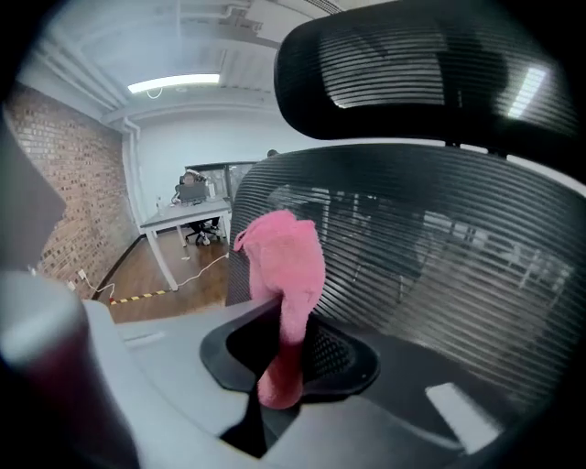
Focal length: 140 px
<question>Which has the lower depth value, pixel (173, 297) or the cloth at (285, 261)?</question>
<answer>cloth at (285, 261)</answer>
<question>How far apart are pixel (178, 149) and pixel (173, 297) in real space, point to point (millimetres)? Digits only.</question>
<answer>2859</answer>
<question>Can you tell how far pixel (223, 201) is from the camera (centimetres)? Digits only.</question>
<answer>143</answer>
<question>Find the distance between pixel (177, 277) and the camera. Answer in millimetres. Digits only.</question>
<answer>1301</answer>
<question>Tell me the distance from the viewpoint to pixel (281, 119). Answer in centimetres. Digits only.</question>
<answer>296</answer>
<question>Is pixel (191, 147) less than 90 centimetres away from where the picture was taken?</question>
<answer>no</answer>
